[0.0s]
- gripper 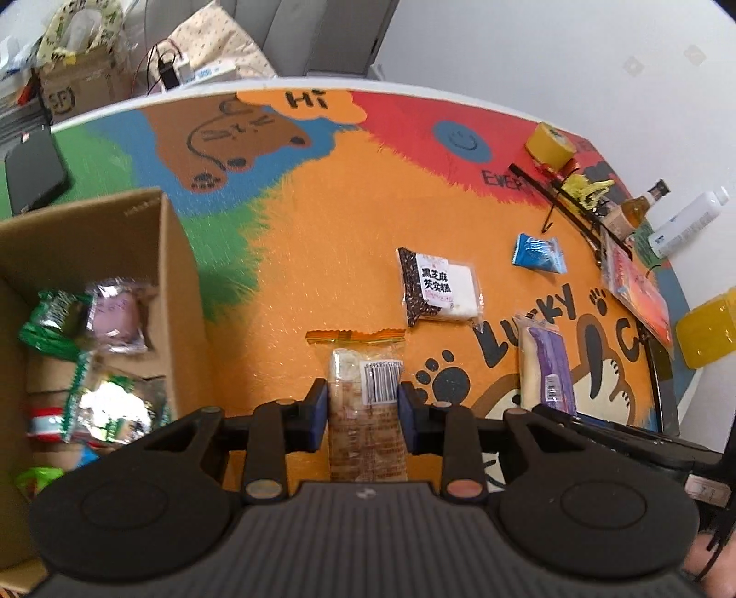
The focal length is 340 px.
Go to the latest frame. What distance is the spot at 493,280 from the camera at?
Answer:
Approx. 33.6 cm.
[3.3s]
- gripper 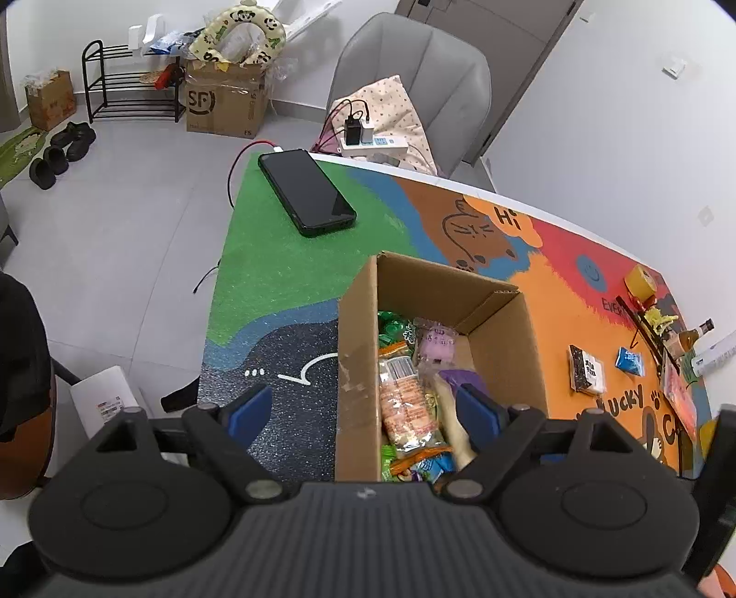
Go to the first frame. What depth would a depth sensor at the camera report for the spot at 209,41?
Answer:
Approx. 59.8 cm.
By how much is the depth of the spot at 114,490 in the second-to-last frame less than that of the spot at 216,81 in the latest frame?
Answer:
118.6 cm.
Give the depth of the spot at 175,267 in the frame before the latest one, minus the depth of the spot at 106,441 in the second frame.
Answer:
9.1 cm.
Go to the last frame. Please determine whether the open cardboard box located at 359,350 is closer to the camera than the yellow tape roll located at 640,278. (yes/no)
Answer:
Yes.
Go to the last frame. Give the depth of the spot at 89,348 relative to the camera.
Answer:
Approx. 84.1 cm.
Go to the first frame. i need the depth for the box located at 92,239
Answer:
Approx. 15.9 cm.
